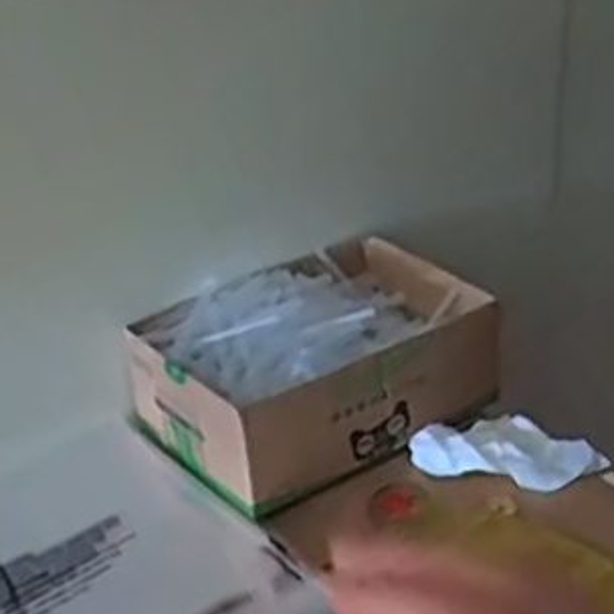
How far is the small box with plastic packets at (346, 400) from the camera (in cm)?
69.1
